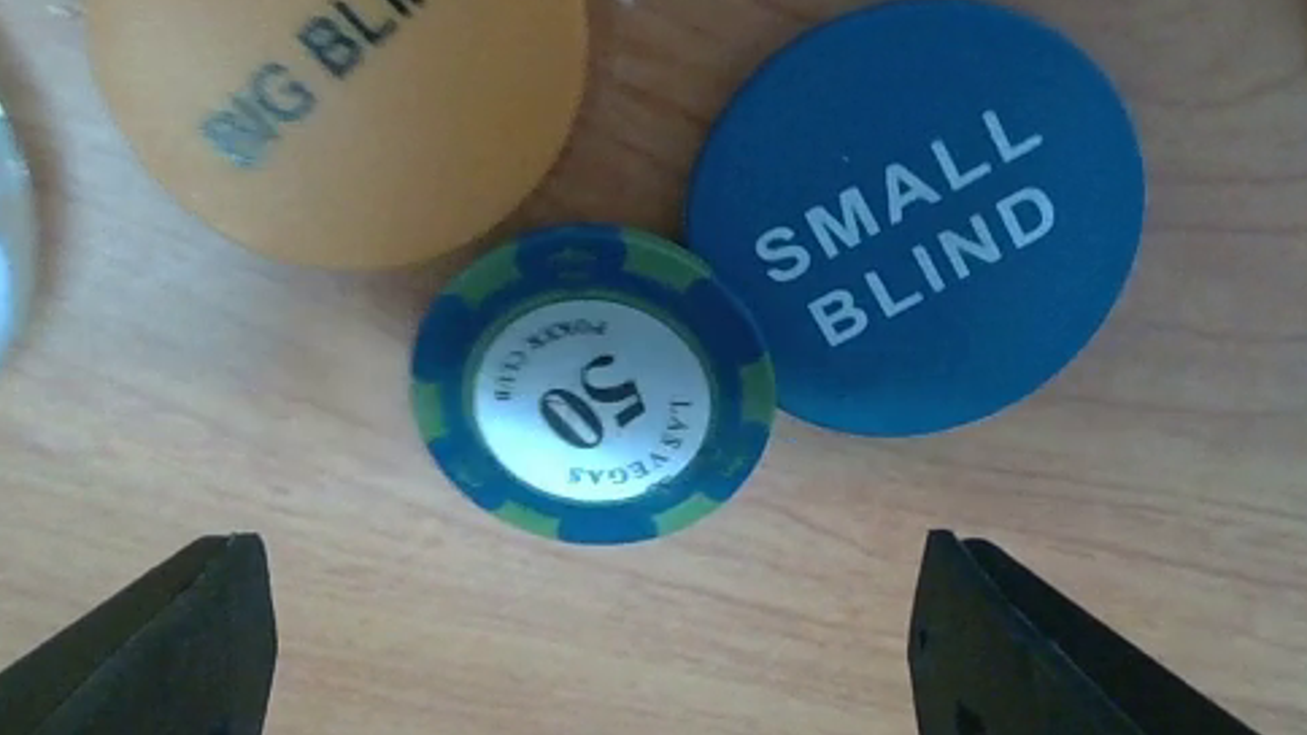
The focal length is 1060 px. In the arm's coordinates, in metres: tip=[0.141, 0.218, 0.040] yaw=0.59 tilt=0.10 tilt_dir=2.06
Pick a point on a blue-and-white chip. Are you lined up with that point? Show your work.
Blue-and-white chip: pixel (592, 385)
Spot straight below the gripper: (593, 449)
Offset right in the image ~ 0.000 m
Offset up in the image ~ 0.009 m
Image right, in the arm's axes = (cos(yaw), sin(yaw)) = (cos(0.59), sin(0.59)) = (0.831, 0.556)
Image up, in the arm's axes = (-sin(yaw), cos(yaw)) = (-0.556, 0.831)
Move = offset right * image right + offset up * image up = 0.000 * (0.831, 0.556) + 0.009 * (-0.556, 0.831) = (-0.005, 0.007) m
New position = tip + move = (0.141, 0.218) + (-0.005, 0.007) = (0.136, 0.225) m
Length of the move = sqrt((-0.005)**2 + 0.007**2) = 0.009 m
Lined up (within 0.02 m)? 0.009 < 0.02, so yes
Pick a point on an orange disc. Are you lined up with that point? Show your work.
Orange disc: pixel (336, 20)
Spot straight below the gripper: (593, 449)
Offset right in the image ~ -0.025 m
Offset up in the image ~ 0.048 m
Image right, in the arm's axes = (cos(yaw), sin(yaw)) = (cos(0.59), sin(0.59)) = (0.831, 0.556)
Image up, in the arm's axes = (-sin(yaw), cos(yaw)) = (-0.556, 0.831)
Move = offset right * image right + offset up * image up = -0.025 * (0.831, 0.556) + 0.048 * (-0.556, 0.831) = (-0.047, 0.026) m
New position = tip + move = (0.141, 0.218) + (-0.047, 0.026) = (0.094, 0.244) m
Length of the move = sqrt((-0.047)**2 + 0.026**2) = 0.054 m
Lined up (within 0.02 m)? 0.054 >= 0.02, so no
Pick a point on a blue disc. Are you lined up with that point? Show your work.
Blue disc: pixel (914, 214)
Spot straight below the gripper: (593, 449)
Offset right in the image ~ 0.033 m
Offset up in the image ~ 0.027 m
Image right, in the arm's axes = (cos(yaw), sin(yaw)) = (cos(0.59), sin(0.59)) = (0.831, 0.556)
Image up, in the arm's axes = (-sin(yaw), cos(yaw)) = (-0.556, 0.831)
Move = offset right * image right + offset up * image up = 0.033 * (0.831, 0.556) + 0.027 * (-0.556, 0.831) = (0.012, 0.041) m
New position = tip + move = (0.141, 0.218) + (0.012, 0.041) = (0.153, 0.259) m
Length of the move = sqrt(0.012**2 + 0.041**2) = 0.043 m
Lined up (within 0.02 m)? 0.043 >= 0.02, so no
